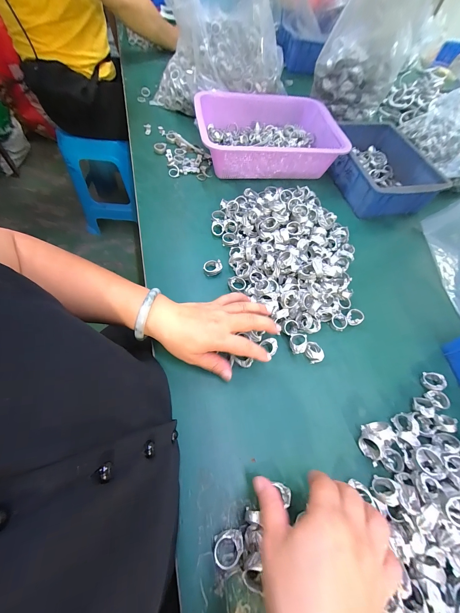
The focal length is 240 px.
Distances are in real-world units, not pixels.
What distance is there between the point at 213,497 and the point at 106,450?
0.161 meters

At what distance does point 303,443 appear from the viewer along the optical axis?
0.278 metres

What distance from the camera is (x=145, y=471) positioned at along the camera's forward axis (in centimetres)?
17.5

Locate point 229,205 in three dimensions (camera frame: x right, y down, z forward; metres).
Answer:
(-0.002, -0.190, 0.444)

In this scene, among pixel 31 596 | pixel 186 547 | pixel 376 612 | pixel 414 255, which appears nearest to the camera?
pixel 31 596

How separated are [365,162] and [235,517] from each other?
70.3 centimetres

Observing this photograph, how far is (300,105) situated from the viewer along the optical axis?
573mm

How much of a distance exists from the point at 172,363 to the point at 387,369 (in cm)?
30.6

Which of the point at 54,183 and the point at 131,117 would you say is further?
the point at 54,183

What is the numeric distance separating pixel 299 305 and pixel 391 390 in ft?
0.558

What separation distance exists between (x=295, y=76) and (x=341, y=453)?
115.1cm

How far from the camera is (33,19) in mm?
660

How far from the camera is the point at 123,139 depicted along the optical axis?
0.913 metres

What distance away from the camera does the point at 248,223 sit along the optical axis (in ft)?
1.360

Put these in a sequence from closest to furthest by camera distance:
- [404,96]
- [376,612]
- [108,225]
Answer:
[376,612] < [404,96] < [108,225]

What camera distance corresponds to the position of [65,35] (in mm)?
697

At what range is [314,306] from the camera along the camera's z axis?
13.41 inches

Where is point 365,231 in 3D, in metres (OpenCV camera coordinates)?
(0.277, -0.153, 0.482)

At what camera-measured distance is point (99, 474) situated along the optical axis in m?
0.142

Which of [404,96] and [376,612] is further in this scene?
[404,96]

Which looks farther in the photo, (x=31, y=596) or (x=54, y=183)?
(x=54, y=183)

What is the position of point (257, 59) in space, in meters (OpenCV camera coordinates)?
(0.061, -0.553, 0.527)

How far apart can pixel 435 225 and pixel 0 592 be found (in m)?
0.682
